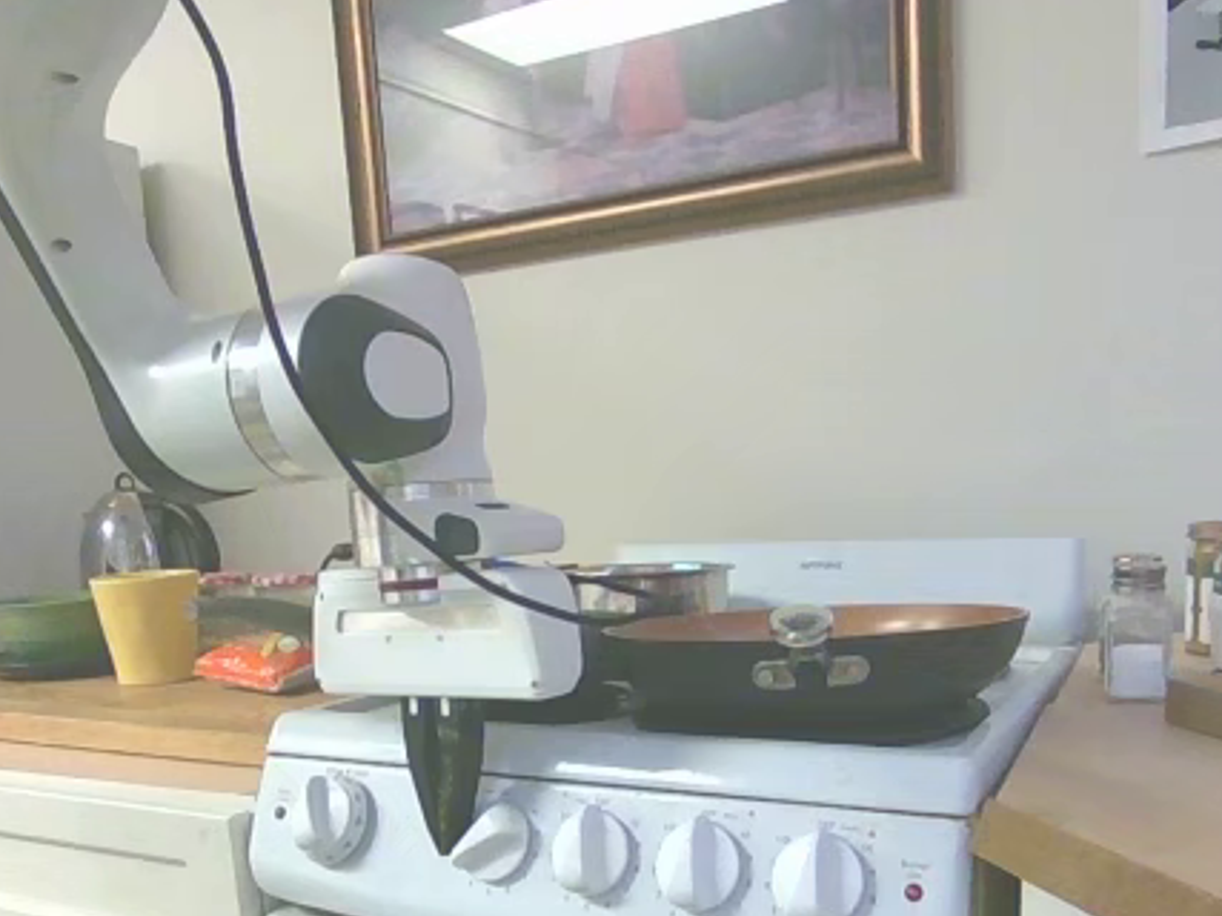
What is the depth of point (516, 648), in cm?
62.2
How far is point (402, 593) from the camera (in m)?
0.656
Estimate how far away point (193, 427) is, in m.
0.577
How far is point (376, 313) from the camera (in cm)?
56.6
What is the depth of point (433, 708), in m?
0.679
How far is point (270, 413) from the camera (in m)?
0.555
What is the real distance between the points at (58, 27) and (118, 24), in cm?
2.4
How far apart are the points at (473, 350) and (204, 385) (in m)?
0.159
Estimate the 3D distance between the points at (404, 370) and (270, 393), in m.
0.068
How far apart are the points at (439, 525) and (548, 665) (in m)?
0.099
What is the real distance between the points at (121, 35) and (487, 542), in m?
0.278
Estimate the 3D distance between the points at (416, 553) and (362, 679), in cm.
11.2
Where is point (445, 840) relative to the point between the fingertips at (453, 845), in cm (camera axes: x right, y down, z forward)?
-0.3, -0.6, -1.2
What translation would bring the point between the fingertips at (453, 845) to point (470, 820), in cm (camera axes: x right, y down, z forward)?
1.1, -1.6, -0.4
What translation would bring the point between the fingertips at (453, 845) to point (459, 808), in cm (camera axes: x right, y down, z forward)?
0.5, -2.5, -1.4
